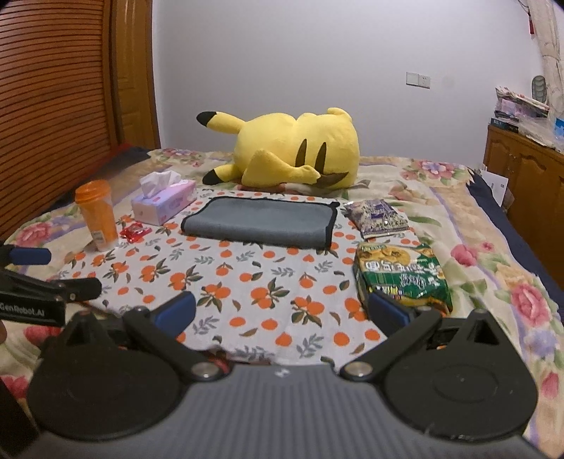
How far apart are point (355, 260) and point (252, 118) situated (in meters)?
1.606

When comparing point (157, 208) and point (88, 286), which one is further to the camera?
point (157, 208)

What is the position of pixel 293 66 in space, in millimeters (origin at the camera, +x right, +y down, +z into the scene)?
(65, -1094, 1481)

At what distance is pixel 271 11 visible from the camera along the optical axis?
129.1 centimetres

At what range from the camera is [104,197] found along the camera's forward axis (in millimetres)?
408

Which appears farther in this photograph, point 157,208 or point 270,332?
point 157,208

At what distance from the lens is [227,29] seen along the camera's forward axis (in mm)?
1401

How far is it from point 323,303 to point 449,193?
67.9 cm

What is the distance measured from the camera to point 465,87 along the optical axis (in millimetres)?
1246

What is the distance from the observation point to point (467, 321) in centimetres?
7.0

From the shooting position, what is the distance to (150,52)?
1505 mm

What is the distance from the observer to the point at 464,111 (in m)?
1.329

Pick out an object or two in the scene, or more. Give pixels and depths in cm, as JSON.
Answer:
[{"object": "green snack bag", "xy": [402, 275], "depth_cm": 34.0}]

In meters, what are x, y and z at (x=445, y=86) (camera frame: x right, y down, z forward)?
(1.080, -0.967, 1.291)

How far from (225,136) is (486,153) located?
1.950 metres

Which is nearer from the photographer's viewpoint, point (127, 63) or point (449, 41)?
point (449, 41)

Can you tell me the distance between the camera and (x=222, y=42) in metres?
1.459
